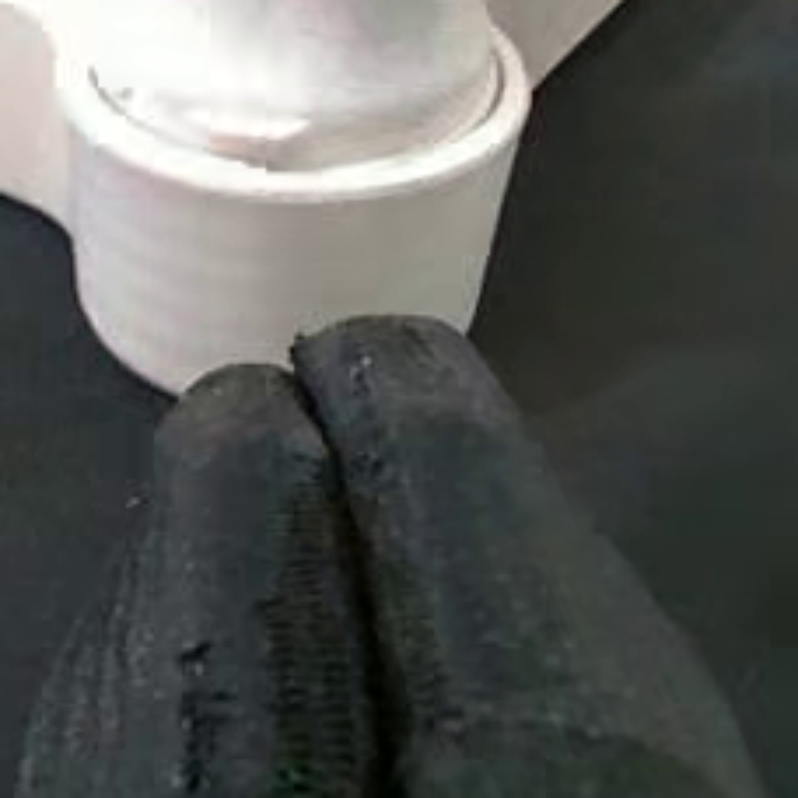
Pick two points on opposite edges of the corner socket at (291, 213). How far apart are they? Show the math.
Physical size ≈ 4.6 cm
Opposite edges: (72, 239), (507, 188)
Size in the image = sqrt((507 - 72)^2 + (239 - 188)^2) = 438 px
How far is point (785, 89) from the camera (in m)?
0.220
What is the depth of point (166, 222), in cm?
13.8
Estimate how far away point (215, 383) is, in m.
0.094
